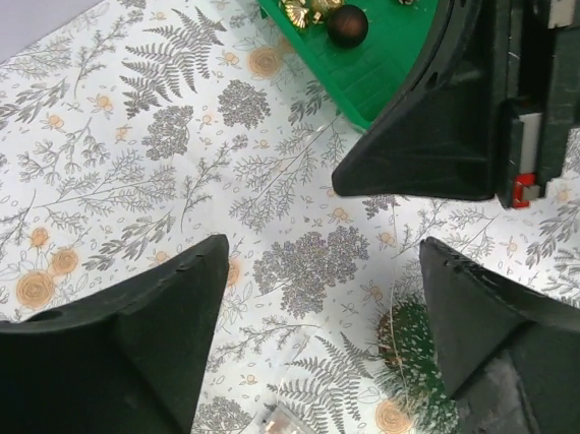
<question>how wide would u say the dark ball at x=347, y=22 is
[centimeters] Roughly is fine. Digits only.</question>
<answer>5</answer>
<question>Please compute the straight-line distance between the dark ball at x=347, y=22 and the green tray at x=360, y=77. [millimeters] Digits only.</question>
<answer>65</answer>
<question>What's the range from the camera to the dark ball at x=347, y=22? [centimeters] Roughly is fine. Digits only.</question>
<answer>44</answer>
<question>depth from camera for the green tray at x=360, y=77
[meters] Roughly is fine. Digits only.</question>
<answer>0.48</answer>
